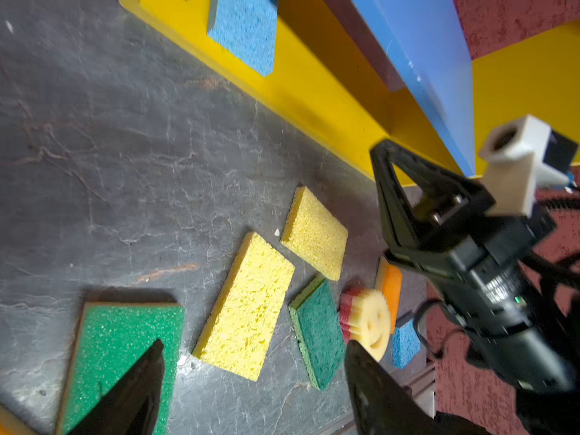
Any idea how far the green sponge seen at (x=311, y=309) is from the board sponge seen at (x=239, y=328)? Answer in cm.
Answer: ~11.0 cm.
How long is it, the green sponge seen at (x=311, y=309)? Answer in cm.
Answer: ~12.1 cm.
